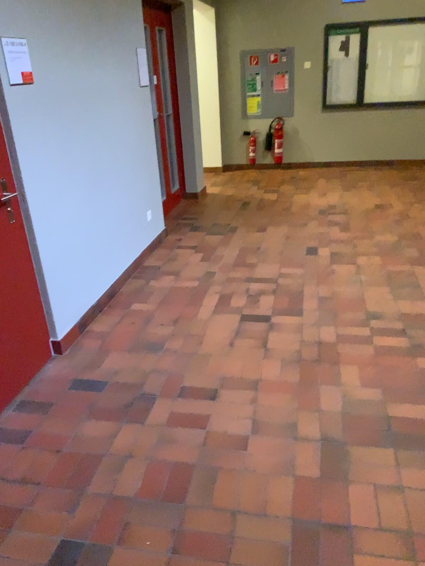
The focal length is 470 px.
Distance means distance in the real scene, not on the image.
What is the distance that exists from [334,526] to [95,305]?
2.15m

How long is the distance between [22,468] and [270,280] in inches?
85.3

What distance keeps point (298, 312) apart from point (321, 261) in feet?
3.02

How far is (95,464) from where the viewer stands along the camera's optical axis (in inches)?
78.2

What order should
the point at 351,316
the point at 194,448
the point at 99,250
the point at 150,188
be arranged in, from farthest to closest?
the point at 150,188 → the point at 99,250 → the point at 351,316 → the point at 194,448

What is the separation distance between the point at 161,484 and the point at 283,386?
32.0 inches

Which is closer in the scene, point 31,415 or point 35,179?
point 31,415

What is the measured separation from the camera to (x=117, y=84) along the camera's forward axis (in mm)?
3484

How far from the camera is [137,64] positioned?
3824 millimetres

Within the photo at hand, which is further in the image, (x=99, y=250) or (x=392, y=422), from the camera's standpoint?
(x=99, y=250)

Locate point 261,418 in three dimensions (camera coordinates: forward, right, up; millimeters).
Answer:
(2184, 231, -656)

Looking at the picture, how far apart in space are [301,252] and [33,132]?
2425 mm

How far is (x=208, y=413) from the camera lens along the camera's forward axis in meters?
2.24

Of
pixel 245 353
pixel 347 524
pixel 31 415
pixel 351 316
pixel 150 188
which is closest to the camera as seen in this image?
pixel 347 524

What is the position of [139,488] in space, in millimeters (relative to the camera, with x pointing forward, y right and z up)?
(1854, -284, -837)

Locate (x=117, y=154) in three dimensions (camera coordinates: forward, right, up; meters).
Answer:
(3.50, -0.70, 0.91)

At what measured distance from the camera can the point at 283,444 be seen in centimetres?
202

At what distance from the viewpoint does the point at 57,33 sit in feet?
8.72

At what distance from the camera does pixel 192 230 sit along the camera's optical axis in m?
4.80

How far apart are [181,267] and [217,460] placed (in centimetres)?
215

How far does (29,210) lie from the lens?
7.97 feet

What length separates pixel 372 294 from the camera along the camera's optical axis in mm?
3266
